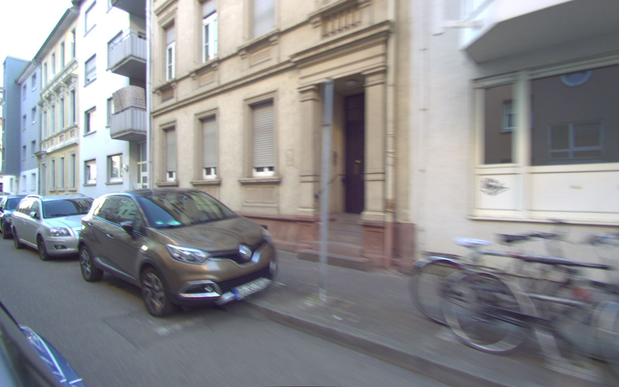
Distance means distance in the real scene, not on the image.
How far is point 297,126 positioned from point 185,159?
16.4 feet

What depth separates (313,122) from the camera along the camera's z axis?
7012 millimetres

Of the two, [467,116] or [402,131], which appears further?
[402,131]

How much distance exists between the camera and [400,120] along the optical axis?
18.7ft

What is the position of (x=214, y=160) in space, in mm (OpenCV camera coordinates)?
(-2753, -961, 9811)

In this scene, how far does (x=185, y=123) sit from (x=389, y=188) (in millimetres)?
7602

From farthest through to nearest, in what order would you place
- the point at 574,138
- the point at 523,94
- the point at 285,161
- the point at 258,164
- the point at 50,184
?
the point at 50,184 > the point at 258,164 > the point at 285,161 > the point at 523,94 > the point at 574,138

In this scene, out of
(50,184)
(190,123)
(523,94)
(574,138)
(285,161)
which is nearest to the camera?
(574,138)

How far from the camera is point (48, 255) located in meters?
7.45

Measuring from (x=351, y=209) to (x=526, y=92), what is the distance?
4.11 meters

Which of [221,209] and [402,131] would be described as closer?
[221,209]

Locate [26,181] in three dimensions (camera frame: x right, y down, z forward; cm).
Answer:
(-2452, -93, 2836)

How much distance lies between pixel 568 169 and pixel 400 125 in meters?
2.47

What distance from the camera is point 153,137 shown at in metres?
12.2

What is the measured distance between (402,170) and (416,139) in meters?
0.56

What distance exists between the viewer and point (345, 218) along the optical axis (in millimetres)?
7271

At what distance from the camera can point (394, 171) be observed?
5.74m

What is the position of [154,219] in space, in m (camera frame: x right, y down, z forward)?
(-1.99, 0.35, 4.28)

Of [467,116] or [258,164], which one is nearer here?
[467,116]

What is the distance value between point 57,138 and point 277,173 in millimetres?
21644

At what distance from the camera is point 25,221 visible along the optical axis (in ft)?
26.8

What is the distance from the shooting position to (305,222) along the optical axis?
7.05 meters

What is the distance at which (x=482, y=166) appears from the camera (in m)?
4.96
